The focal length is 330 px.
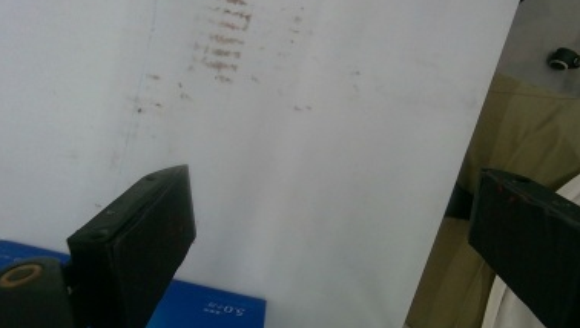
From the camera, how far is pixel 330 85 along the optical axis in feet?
0.970

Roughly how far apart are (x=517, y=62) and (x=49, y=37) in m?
1.183

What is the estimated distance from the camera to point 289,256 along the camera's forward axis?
1.034 feet

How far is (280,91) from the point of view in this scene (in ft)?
0.964

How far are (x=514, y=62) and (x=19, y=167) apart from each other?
1217mm

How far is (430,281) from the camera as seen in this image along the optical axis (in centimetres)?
50.5

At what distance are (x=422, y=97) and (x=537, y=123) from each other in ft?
0.836

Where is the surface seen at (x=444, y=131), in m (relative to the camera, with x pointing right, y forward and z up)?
(0.145, 0.308, 0.031)

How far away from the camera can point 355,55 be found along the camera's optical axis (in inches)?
11.54

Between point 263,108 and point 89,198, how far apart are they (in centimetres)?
17.4

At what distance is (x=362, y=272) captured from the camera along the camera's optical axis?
12.64 inches

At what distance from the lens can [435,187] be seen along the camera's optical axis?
0.316 metres

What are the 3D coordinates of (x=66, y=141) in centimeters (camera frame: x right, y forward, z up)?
(-19.4, 29.2, 1.9)

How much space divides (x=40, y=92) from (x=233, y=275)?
0.231m

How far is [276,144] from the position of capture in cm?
30.0

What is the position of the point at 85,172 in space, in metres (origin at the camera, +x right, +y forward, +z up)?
(-0.180, 0.296, -0.007)

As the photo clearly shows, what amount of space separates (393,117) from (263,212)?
14.8 centimetres

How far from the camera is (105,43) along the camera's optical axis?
28.2cm
